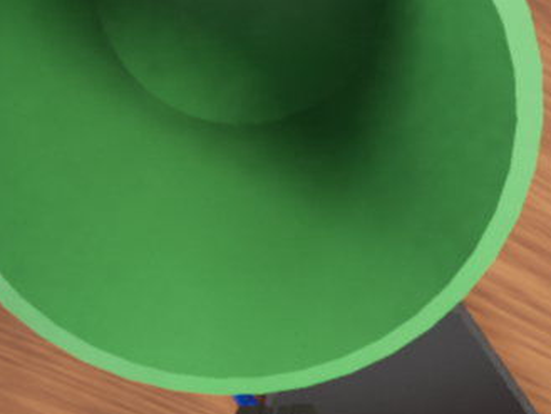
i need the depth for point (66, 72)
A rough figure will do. 15 centimeters.
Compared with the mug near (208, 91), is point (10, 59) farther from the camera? no
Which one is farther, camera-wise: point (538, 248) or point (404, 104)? Point (538, 248) is further.
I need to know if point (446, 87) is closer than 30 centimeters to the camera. yes
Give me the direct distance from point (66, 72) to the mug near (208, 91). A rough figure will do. Roughly 5 centimeters in a straight line.
